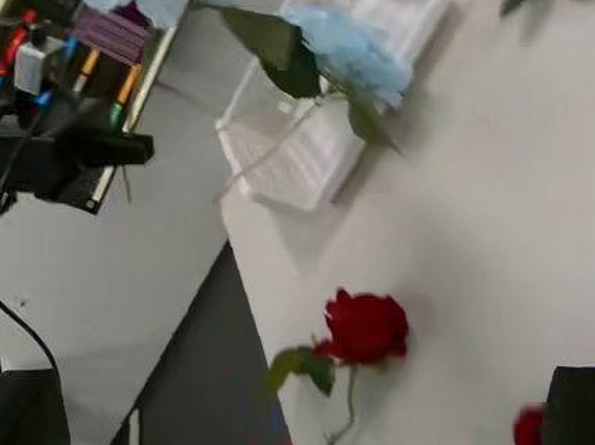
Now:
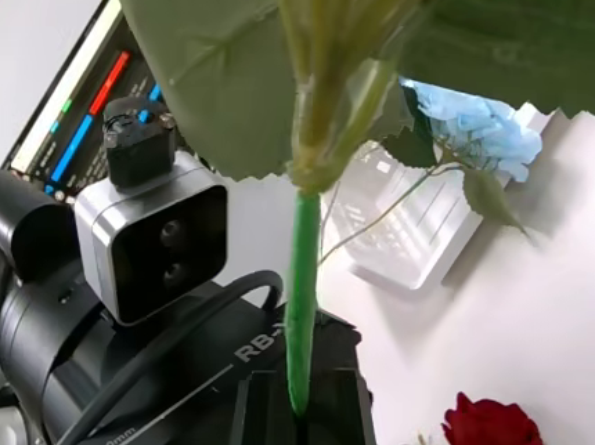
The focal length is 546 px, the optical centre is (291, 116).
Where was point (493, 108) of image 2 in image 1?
[370, 40]
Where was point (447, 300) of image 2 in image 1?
[338, 219]
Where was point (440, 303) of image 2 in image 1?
[333, 222]
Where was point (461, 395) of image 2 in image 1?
[341, 290]
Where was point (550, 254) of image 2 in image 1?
[418, 169]
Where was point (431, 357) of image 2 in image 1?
[323, 269]
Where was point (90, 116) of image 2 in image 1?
out of view
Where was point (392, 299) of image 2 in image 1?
[292, 225]
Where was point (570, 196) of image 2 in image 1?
[436, 118]
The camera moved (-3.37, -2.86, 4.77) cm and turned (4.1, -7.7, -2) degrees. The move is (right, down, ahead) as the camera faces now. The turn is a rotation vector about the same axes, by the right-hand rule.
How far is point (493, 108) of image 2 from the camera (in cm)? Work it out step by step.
Same point in image 1: (370, 40)
Lens distortion: small
With the camera's turn undone = (370, 40) rotated by (-4.1, 7.7, 2) degrees = (448, 82)
Shift in x = 448 - 493 = -45 px
Pixels from centre = 448 - 291 = 157 px
Depth = (focal length * move right - pixels from centre * move ahead) / shift = (546 * (-3.37) - 157 * 4.77) / (-45) = (-1840.02 - 748.89) / (-45) = -2588.91 / (-45) = 57.5 cm
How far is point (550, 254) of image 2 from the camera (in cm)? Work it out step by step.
Same point in image 1: (418, 169)
Lens distortion: small
With the camera's turn undone = (418, 169) rotated by (-4.1, 7.7, 2) degrees = (497, 218)
Shift in x = 497 - 550 = -53 px
Pixels from centre = 497 - 291 = 206 px
Depth = (focal length * move right - pixels from centre * move ahead) / shift = (546 * (-3.37) - 206 * 4.77) / (-53) = (-1840.02 - 982.62) / (-53) = -2822.64 / (-53) = 53.3 cm
